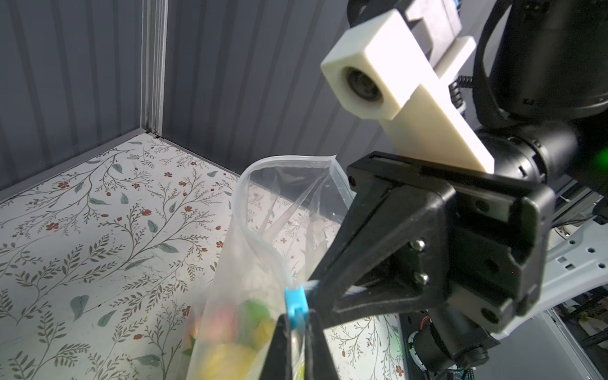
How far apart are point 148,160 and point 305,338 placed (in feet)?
1.963

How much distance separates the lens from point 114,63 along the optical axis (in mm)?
500

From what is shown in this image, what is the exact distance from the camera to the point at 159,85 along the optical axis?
2.017ft

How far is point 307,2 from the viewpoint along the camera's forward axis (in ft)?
1.579

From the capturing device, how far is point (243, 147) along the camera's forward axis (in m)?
0.668

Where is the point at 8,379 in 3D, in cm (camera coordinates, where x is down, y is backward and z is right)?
(18.5, -24.3, -30.9)

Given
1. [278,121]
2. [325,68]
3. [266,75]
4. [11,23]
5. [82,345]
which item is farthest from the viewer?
[278,121]

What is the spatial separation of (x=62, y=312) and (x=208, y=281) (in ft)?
0.594

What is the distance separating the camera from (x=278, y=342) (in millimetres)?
77

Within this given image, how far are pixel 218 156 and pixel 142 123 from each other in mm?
218

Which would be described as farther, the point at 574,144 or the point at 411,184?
the point at 574,144

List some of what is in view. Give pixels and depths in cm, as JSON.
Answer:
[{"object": "zipper", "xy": [294, 306], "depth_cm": 9.2}]

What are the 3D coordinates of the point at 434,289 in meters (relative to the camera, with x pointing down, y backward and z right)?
(0.048, -0.129, 0.068)

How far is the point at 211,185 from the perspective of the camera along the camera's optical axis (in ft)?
1.877

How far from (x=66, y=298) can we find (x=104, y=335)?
7.2 centimetres

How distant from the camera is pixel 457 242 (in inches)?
4.83

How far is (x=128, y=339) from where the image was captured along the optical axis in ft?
1.001

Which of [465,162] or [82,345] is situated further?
[82,345]
